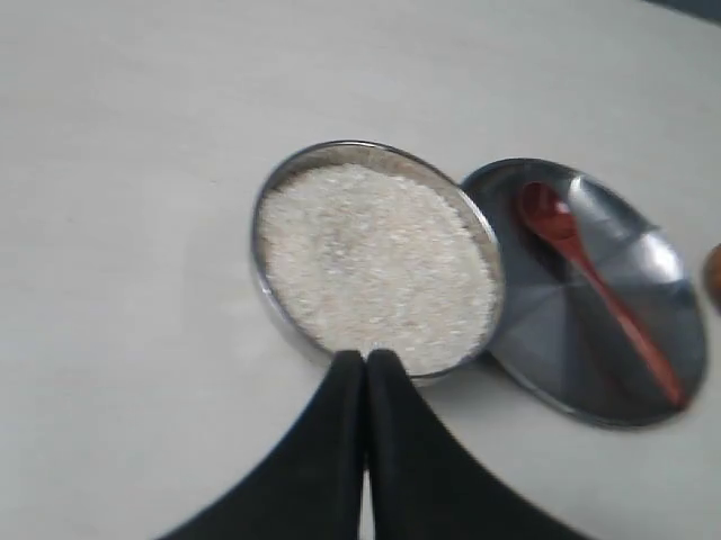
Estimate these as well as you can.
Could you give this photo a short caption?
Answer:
A metal bowl of white grains sits beside a dark dish holding a red spoon.
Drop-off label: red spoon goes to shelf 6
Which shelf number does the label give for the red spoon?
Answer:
The label says the red spoon goes to shelf 6.
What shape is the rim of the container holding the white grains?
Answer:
Its rim is round.
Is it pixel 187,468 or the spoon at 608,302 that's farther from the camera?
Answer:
the spoon at 608,302
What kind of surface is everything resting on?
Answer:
A plain, pale surface
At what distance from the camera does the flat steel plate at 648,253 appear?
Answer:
421 millimetres
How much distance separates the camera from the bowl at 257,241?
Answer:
262 millimetres
